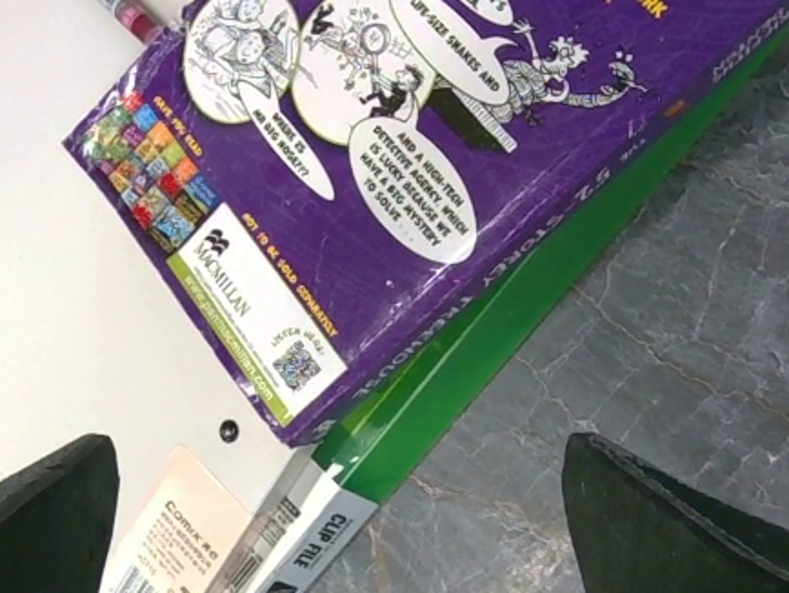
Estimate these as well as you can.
- forward reach from fingertips to the purple book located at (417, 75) (mm): 114
- side shift to align with the purple book (mm): right by 21
